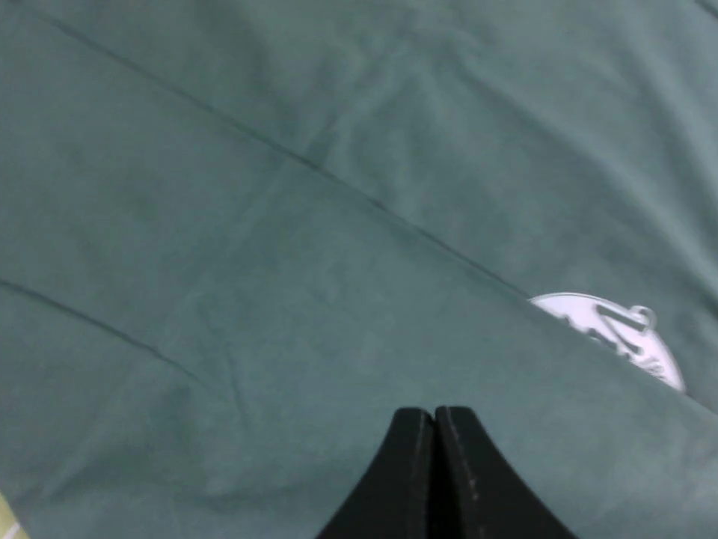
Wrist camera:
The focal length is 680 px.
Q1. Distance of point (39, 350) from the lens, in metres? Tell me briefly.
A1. From the lens, point (39, 350) is about 0.294 m away.

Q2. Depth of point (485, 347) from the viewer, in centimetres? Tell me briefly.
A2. Looking through the camera, point (485, 347) is about 27.5 cm away.

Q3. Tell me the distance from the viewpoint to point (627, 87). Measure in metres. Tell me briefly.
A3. The estimated depth of point (627, 87) from the camera is 0.304 m.

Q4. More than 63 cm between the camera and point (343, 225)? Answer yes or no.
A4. No

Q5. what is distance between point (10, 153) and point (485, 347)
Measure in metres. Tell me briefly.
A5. The vector from point (10, 153) to point (485, 347) has a length of 0.232 m.

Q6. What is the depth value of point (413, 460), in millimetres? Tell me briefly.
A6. Seen from the camera, point (413, 460) lies at a depth of 93 mm.

